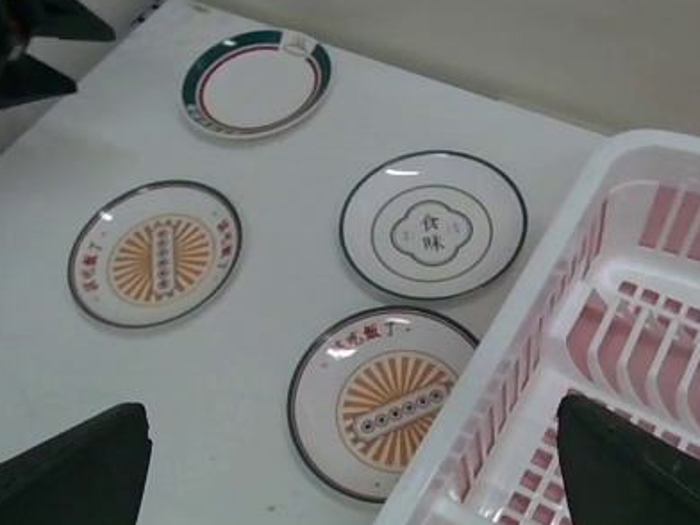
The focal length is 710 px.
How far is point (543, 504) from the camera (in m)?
0.531
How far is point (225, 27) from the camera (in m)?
0.884
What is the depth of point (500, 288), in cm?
64.7
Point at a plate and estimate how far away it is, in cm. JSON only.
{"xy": [370, 384], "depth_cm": 61.0}
